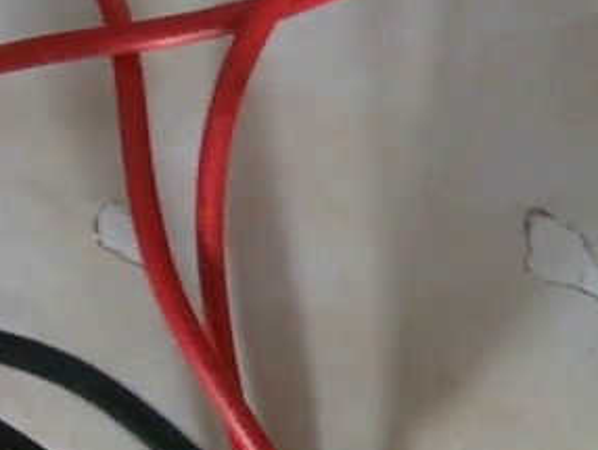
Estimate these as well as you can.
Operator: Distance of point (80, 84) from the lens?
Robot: 0.100 metres
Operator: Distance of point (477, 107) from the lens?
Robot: 0.096 metres
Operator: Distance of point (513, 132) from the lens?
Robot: 0.095 metres
